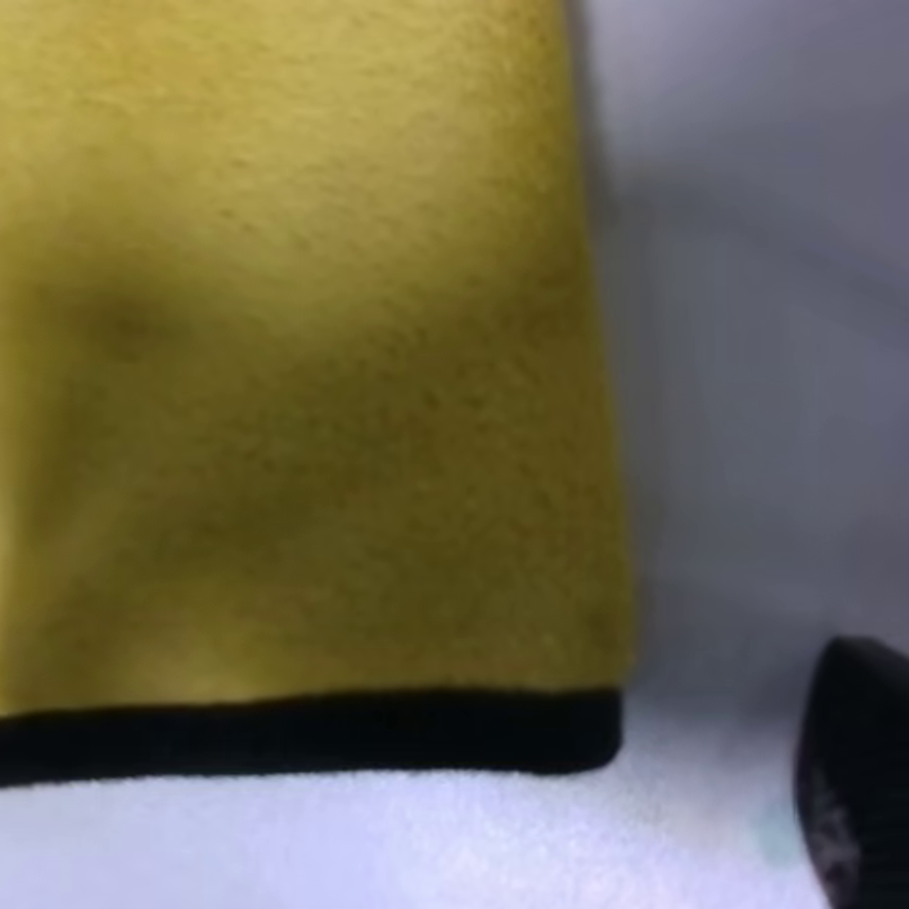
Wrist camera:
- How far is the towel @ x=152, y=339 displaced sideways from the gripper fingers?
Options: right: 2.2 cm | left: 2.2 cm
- left: 2.2 cm
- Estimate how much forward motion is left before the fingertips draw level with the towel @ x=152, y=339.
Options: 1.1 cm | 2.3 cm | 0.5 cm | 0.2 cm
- 2.3 cm
